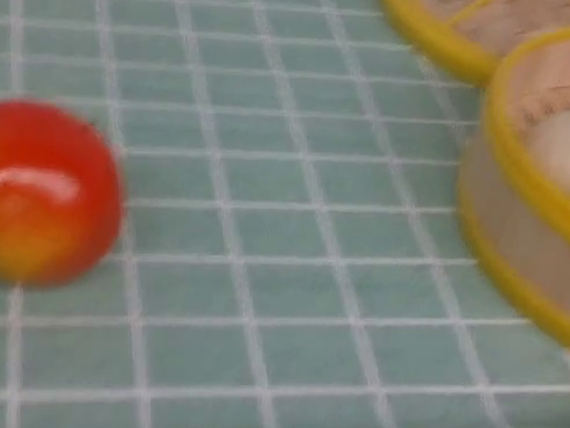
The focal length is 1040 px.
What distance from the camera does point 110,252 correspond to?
46.9cm

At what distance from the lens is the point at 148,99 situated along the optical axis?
0.565 meters

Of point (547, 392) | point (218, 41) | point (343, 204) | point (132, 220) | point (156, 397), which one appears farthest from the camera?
point (218, 41)

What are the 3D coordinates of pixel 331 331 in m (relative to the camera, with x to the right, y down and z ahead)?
(0.021, 0.051, 0.456)

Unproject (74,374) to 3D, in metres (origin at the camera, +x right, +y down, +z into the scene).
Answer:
(-0.083, 0.063, 0.412)

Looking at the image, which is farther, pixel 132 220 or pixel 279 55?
pixel 279 55

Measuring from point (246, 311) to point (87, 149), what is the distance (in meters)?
0.099

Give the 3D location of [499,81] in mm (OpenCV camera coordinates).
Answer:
(106, -65, 515)

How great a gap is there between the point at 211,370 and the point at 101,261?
77 mm

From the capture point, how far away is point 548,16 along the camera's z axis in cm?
66.3

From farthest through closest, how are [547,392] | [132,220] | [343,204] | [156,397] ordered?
[343,204] > [132,220] > [547,392] > [156,397]

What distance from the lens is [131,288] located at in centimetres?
45.4

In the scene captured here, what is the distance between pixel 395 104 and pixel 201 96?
113 millimetres

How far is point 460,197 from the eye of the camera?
53.0 centimetres

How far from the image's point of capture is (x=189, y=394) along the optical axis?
41.4cm

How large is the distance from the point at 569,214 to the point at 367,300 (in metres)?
0.097

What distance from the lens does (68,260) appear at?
0.421 metres

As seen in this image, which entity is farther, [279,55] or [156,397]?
[279,55]

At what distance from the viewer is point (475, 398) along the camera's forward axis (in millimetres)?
440

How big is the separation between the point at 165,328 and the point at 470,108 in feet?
0.860

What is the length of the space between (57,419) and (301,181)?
19.3 cm

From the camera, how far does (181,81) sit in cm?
58.2

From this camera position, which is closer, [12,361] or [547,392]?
[12,361]
